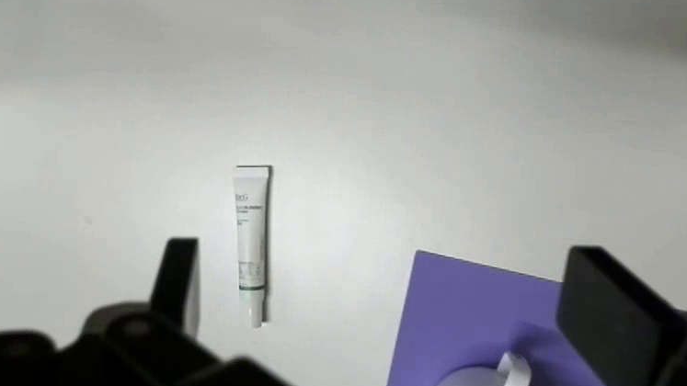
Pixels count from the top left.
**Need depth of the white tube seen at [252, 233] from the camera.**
Approx. 58.8 centimetres.

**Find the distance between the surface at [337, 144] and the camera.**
Approx. 58.0 centimetres.

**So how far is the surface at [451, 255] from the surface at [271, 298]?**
Approx. 16.1 centimetres.

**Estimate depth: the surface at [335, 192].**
Approx. 58.3 centimetres.

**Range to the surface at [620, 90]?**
Approx. 53.7 centimetres.

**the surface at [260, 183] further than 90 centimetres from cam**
No.

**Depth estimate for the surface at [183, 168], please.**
Approx. 60.9 centimetres.

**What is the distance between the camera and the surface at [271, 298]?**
Approx. 60.4 centimetres.

